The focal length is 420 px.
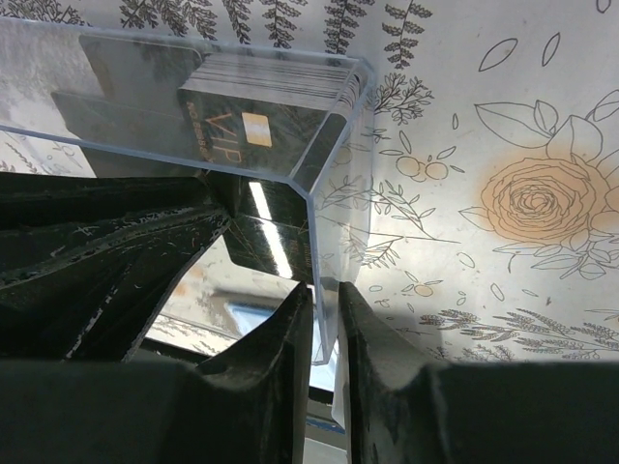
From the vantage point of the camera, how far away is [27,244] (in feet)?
0.36

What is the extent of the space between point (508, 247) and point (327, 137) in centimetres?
10.0

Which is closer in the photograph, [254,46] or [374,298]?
[254,46]

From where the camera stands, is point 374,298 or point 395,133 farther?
point 374,298

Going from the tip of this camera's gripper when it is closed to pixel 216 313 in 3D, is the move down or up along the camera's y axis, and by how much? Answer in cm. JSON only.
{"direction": "down", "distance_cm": 4.2}

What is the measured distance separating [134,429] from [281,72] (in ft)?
0.39

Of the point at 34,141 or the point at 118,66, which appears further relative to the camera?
the point at 34,141

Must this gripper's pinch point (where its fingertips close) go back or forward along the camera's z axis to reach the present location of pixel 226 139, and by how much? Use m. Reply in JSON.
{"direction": "back", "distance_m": 0.028}

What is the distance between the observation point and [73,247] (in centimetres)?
11.5

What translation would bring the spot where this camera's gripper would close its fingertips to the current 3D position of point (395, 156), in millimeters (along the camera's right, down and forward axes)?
(26, -48, 5)

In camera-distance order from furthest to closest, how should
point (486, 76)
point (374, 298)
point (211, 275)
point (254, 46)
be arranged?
point (211, 275) → point (374, 298) → point (254, 46) → point (486, 76)

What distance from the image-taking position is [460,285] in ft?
0.64

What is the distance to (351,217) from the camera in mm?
154

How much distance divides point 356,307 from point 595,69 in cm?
9.1

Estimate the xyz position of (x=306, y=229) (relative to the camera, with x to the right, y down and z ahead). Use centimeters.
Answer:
(-0.1, -0.1, 15.1)

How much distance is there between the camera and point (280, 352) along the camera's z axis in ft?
0.28

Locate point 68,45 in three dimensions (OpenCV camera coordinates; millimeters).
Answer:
(-94, -73, 167)

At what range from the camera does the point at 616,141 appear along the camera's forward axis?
121mm

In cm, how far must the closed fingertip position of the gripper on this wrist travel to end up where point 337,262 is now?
1.2

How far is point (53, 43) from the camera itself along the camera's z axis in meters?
0.17

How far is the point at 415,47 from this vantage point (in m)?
0.12

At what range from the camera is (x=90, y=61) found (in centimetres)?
16.5

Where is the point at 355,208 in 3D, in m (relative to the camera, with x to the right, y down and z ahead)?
(0.017, -0.009, 0.152)

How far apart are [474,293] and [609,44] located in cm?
11.9

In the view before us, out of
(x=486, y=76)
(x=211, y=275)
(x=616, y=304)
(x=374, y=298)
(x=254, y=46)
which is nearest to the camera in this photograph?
(x=486, y=76)

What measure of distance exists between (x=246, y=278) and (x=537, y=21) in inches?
7.99

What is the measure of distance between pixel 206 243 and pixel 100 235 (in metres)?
0.04
